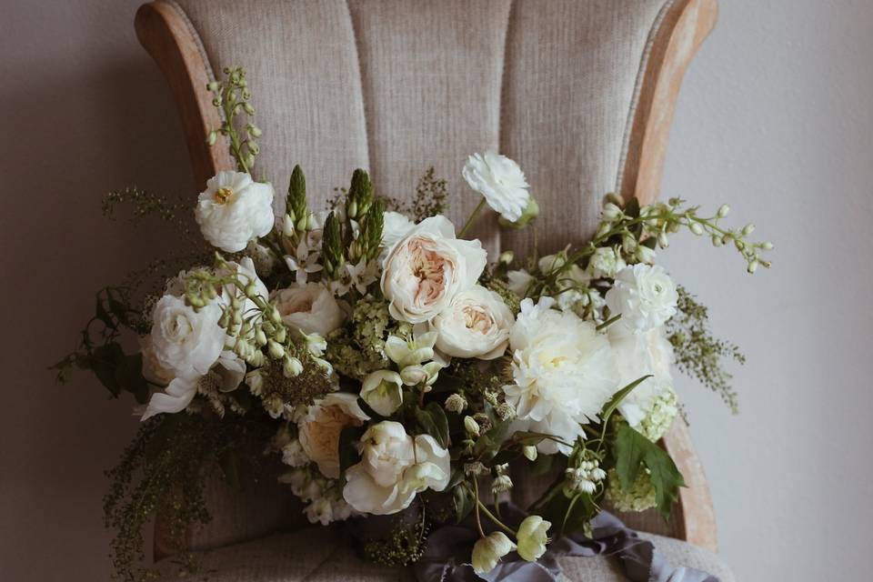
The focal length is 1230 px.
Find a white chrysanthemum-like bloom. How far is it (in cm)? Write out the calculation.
Location: (557, 374)
Opposite edges: (550, 297), (565, 454)
Size in the image = √((565 - 550)² + (454 - 297)²) = 158 px
True size ≈ 13.8 cm
Distance = focal length × true size / size in the image = 1230 × 13.8 / 158 = 107.4 cm
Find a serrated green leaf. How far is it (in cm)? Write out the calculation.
Location: (652, 461)
Opposite edges: (617, 433), (676, 500)
Size in the image = √((676 - 617)² + (500 - 433)²) = 89 px
True size ≈ 8.1 cm
Distance = focal length × true size / size in the image = 1230 × 8.1 / 89 = 111.9 cm
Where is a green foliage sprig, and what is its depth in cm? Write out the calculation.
Location: (702, 348)
Opposite edges: (677, 287), (736, 413)
Size in the image = √((736 - 677)² + (413 - 287)²) = 139 px
True size ≈ 13.8 cm
Distance = focal length × true size / size in the image = 1230 × 13.8 / 139 = 122.1 cm
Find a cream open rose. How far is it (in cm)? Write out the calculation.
Location: (429, 270)
Opposite edges: (388, 309), (461, 239)
Size in the image = √((461 - 388)² + (309 - 239)²) = 101 px
True size ≈ 8.7 cm
Distance = focal length × true size / size in the image = 1230 × 8.7 / 101 = 106.0 cm
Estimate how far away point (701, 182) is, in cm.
149.6
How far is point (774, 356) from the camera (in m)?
1.51
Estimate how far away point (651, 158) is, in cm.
127.9
